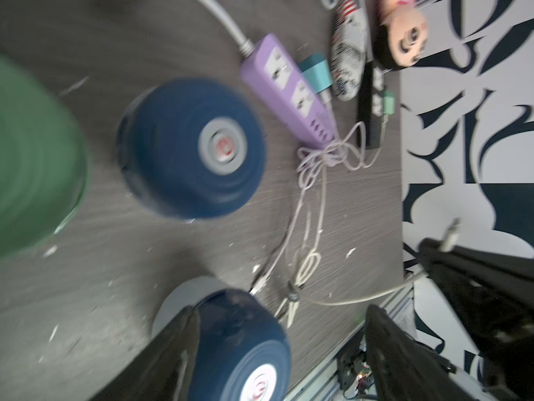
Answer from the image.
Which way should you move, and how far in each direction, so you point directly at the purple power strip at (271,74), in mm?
5 mm to the left, 86 mm up
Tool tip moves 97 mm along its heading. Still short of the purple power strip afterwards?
yes
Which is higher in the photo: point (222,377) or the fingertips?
the fingertips
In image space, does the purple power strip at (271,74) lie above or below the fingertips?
above
